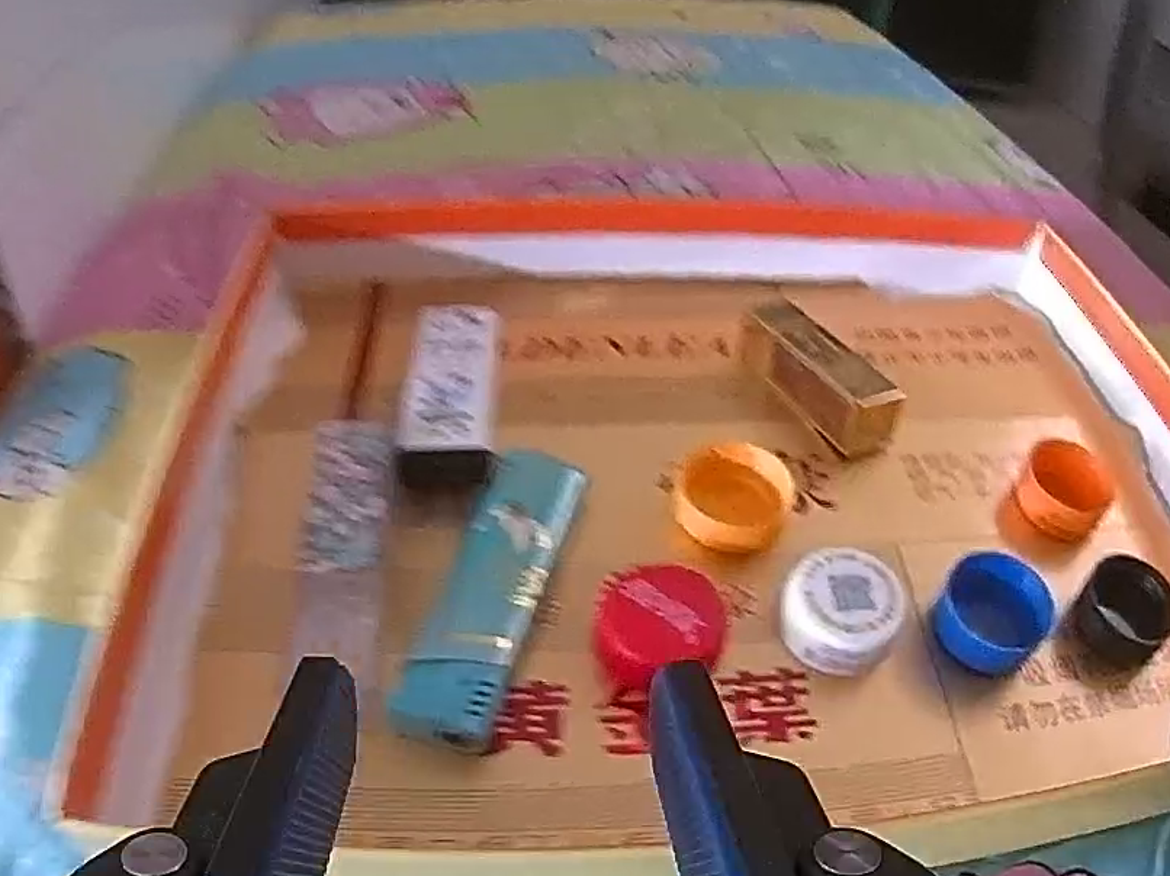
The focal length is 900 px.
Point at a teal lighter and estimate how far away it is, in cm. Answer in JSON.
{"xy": [491, 604], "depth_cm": 19.8}
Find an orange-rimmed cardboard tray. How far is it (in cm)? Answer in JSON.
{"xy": [643, 222], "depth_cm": 30.9}
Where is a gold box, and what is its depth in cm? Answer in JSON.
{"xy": [820, 379], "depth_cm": 24.6}
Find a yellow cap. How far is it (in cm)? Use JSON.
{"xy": [733, 495], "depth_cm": 22.9}
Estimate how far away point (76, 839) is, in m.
0.14
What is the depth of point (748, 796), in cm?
8.9
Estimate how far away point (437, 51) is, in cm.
55.6
